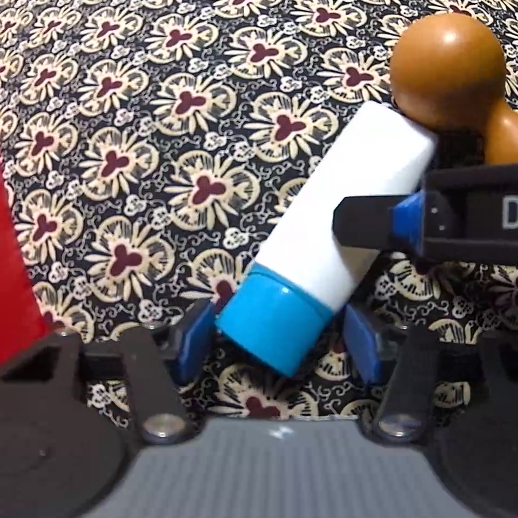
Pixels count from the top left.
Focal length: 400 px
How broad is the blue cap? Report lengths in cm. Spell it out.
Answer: three centimetres
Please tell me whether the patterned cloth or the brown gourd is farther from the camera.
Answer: the patterned cloth
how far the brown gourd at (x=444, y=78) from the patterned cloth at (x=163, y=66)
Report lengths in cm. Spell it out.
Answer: fifteen centimetres
